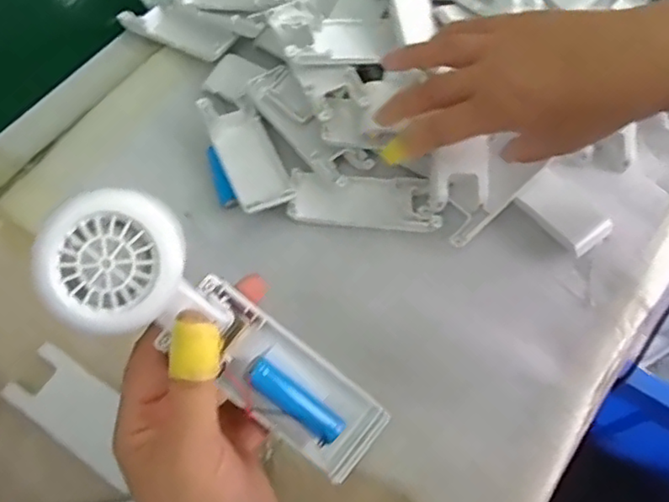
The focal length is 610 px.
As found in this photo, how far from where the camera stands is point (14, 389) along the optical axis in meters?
0.353

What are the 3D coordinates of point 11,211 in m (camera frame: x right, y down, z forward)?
(-0.229, -0.028, 0.410)

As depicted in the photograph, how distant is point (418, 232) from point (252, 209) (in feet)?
0.377

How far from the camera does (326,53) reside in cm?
42.7

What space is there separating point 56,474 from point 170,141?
24.0 cm

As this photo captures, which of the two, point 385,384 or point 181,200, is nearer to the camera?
point 385,384

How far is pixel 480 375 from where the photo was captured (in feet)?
1.304

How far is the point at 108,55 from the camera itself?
472mm

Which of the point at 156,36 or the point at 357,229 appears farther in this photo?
the point at 156,36

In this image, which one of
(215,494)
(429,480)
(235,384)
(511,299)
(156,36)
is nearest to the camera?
(215,494)

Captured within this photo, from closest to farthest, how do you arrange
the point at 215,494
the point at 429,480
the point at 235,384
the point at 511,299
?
the point at 215,494 < the point at 235,384 < the point at 429,480 < the point at 511,299

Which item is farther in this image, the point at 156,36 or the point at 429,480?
the point at 156,36

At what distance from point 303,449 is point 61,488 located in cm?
15.8

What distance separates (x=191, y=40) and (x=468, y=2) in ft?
0.715

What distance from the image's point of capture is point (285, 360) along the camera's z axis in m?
0.283

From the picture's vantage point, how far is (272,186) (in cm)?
41.7

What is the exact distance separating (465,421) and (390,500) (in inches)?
2.63

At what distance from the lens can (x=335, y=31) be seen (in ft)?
1.457

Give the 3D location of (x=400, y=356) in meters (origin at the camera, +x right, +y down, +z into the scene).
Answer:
(0.040, 0.065, 0.397)

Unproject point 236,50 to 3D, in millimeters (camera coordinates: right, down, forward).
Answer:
(-81, -164, 482)

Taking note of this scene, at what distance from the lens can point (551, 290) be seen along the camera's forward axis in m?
0.420

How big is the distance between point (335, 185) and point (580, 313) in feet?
0.589

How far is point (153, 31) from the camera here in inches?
18.94
